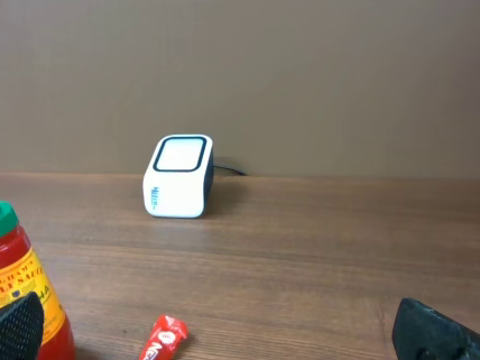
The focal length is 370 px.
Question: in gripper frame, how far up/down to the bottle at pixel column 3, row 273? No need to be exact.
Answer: The gripper should go 9 centimetres down.

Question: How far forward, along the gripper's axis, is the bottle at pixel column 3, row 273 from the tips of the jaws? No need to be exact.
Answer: The bottle at pixel column 3, row 273: 12 centimetres.

